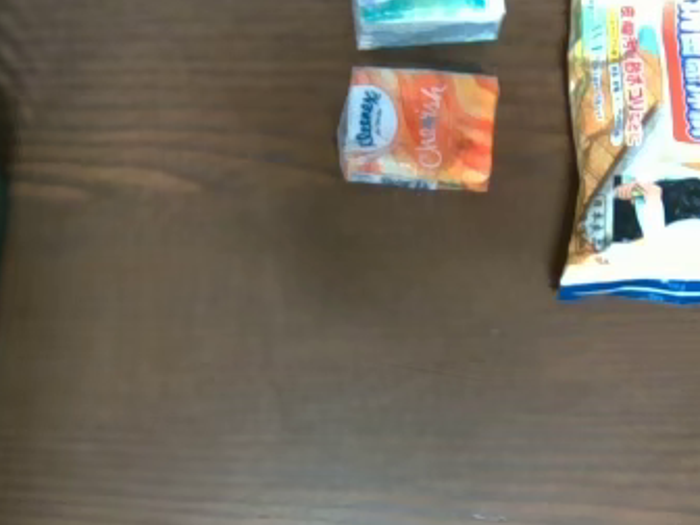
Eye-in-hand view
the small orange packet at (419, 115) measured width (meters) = 0.073
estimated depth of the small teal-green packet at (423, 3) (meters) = 0.333
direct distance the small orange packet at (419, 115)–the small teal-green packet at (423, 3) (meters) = 0.058
